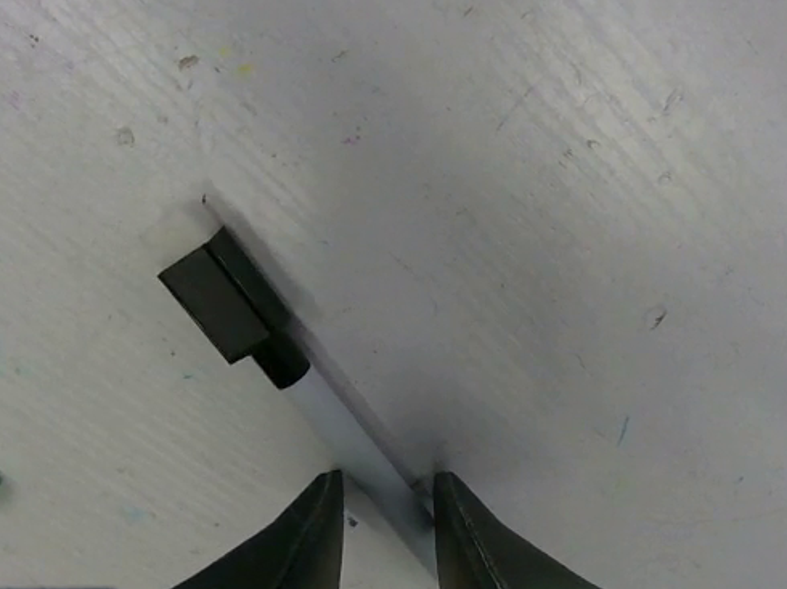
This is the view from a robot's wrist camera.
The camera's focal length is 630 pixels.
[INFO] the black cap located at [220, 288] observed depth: 12.1 centimetres
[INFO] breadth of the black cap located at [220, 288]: 1.5 centimetres
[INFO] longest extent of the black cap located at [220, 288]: 3.4 centimetres
